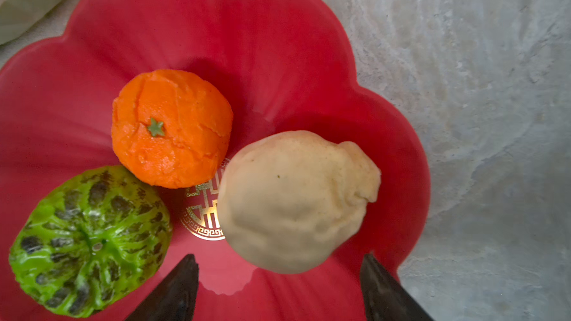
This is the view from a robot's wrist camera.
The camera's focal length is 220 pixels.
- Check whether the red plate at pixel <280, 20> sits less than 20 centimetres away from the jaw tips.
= Yes.
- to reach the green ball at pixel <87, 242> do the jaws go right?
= No.
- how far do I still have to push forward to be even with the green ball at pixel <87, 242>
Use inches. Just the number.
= 0.5
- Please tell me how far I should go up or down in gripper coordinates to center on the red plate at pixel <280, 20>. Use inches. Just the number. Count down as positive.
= -3.5
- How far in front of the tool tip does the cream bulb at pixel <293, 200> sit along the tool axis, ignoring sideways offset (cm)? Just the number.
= 1.6
